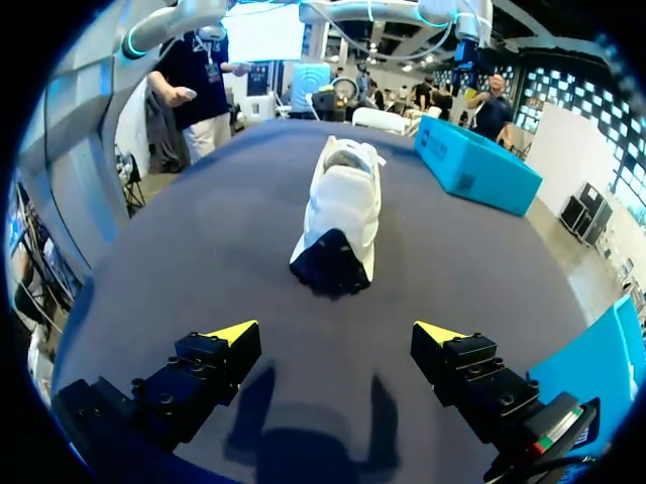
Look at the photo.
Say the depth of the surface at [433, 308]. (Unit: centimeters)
21.5

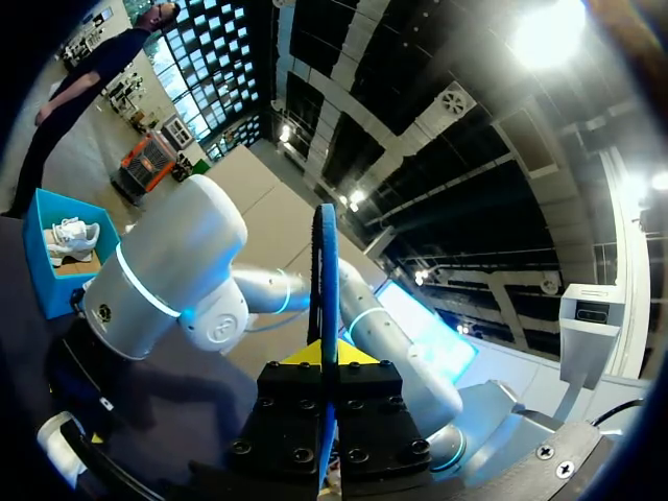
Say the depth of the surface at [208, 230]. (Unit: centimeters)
16.6

